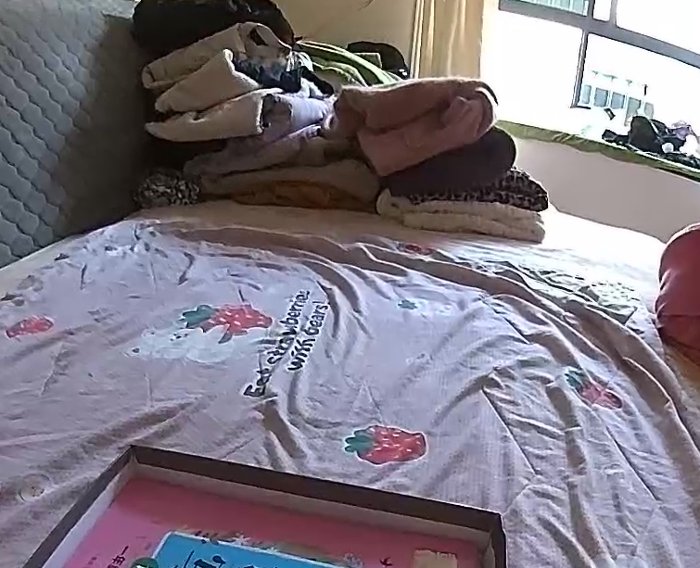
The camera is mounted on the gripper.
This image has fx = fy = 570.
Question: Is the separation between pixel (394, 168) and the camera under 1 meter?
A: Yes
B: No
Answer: B

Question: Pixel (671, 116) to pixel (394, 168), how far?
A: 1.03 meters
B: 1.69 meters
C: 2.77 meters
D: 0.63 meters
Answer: C

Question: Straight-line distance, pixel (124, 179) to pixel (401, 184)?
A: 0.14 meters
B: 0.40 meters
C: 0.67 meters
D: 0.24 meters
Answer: C

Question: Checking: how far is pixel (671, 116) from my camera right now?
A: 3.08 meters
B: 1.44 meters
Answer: A

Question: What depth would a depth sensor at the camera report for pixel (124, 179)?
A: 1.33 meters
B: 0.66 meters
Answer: A

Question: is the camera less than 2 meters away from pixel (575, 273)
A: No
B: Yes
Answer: B

